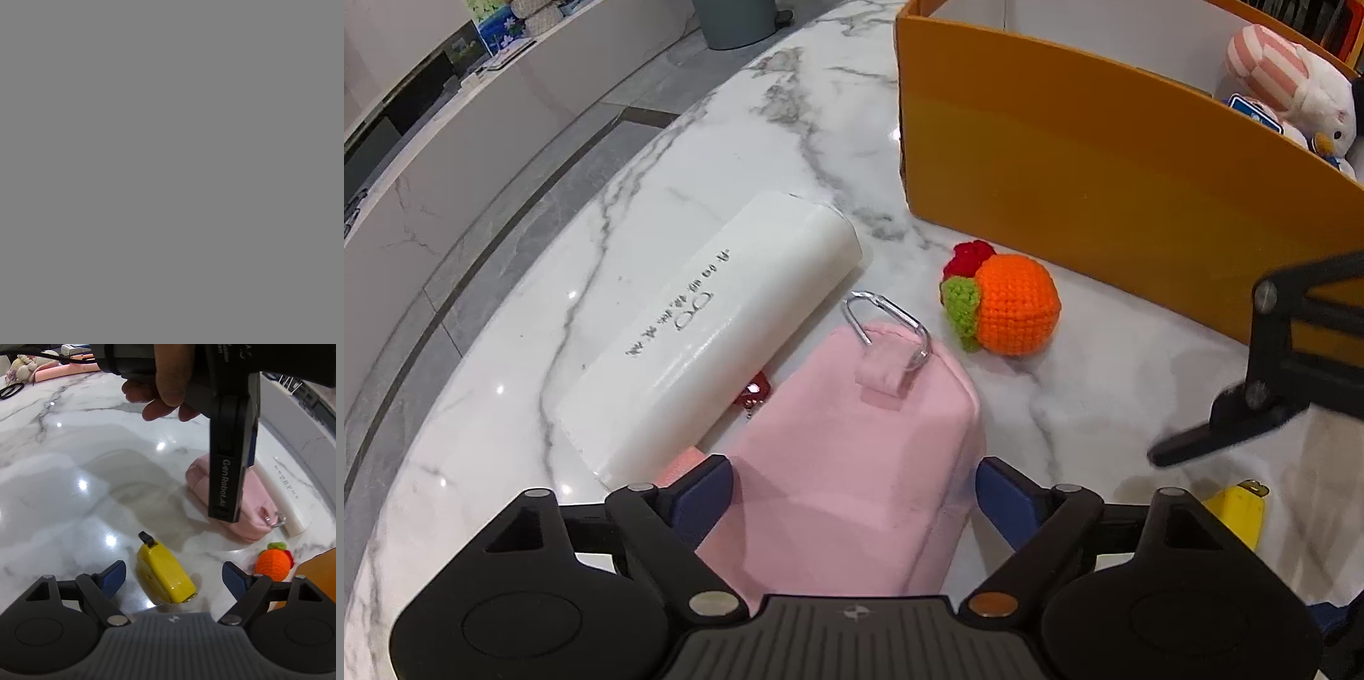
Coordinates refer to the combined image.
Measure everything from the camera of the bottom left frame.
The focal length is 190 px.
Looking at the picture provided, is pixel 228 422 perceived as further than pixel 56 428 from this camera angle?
No

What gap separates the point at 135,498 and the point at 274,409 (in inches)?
64.08

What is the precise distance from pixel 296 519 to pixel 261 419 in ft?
4.916

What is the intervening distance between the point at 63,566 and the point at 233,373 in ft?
0.659

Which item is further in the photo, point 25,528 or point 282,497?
point 282,497

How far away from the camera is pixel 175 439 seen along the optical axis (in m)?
0.268

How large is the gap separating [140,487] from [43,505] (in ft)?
0.374

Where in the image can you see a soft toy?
(23, 367)

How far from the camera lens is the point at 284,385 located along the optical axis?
1189mm

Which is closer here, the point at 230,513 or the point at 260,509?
the point at 230,513

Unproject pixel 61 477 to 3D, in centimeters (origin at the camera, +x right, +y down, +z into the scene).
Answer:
(-12.6, -4.2, 20.1)

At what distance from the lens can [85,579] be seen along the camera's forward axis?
3.40 inches

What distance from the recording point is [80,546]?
173 mm

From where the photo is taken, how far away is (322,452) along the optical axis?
1.070m

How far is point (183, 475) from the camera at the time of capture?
240mm

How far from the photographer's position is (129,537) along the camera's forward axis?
0.189 metres

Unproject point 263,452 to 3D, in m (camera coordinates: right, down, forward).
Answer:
(0.146, -0.093, 0.262)

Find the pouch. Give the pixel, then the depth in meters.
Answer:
(253,504), 0.193 meters

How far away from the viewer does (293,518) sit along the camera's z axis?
22.7 cm
